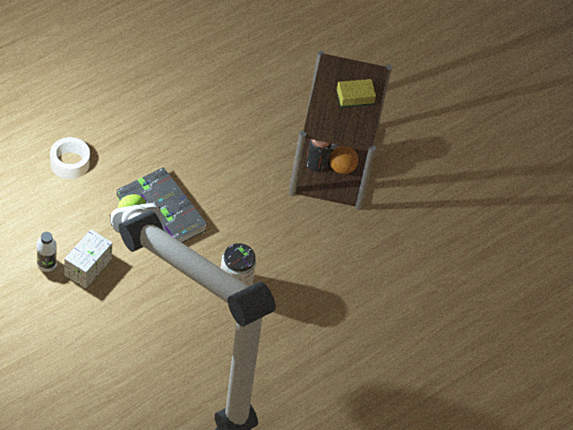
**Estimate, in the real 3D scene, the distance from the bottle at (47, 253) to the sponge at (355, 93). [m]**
0.90

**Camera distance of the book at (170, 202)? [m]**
5.00

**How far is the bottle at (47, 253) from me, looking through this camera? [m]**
4.80

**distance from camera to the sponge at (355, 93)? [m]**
4.92

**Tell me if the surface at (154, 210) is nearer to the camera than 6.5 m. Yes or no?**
Yes.

